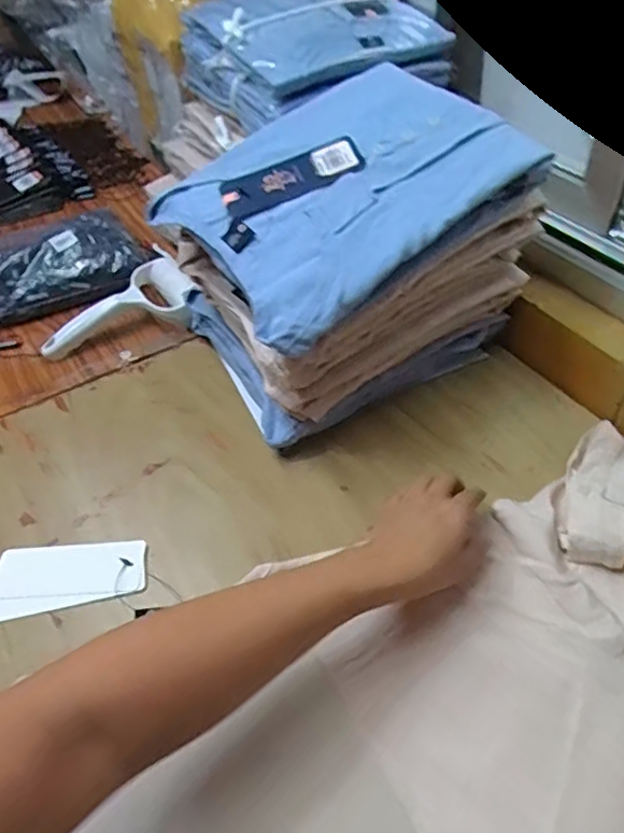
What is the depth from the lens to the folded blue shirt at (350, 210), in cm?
51.2
